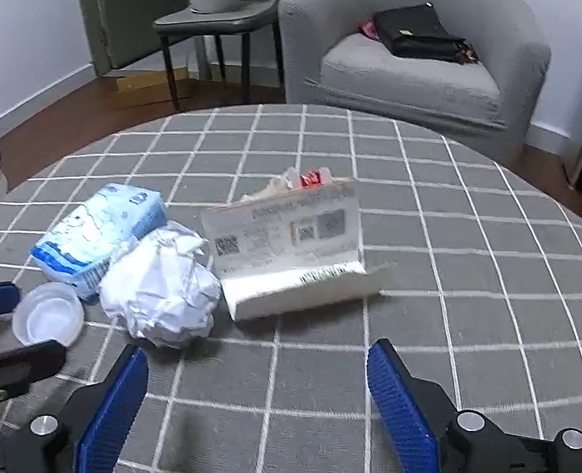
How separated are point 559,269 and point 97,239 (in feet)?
0.904

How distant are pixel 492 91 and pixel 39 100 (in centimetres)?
218.3

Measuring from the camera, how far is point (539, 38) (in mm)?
697

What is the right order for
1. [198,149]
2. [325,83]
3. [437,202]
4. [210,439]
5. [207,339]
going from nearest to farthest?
[210,439] < [207,339] < [437,202] < [198,149] < [325,83]

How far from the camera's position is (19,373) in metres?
0.116

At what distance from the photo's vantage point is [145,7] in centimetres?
216.1

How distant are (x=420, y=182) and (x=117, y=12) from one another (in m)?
2.514

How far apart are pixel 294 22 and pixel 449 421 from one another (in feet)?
3.241

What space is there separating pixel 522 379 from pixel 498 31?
1058mm

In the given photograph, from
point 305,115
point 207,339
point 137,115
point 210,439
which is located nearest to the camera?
point 210,439

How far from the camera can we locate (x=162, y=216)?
0.705 ft

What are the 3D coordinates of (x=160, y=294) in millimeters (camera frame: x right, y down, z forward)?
(-52, 23, 146)

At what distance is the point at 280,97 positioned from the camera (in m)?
1.627

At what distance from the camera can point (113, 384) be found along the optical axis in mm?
88

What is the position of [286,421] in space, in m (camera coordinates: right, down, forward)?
(-0.001, 0.074, 0.142)

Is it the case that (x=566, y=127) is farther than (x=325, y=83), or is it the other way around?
(x=566, y=127)

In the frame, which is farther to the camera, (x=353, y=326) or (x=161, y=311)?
(x=353, y=326)

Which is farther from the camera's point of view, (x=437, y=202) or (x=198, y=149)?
(x=198, y=149)

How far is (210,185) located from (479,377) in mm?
202

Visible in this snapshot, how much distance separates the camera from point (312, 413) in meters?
0.145

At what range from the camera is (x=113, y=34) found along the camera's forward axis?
2.041m

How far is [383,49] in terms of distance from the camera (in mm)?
1032

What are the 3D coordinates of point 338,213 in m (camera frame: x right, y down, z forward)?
(0.023, -0.011, 0.185)
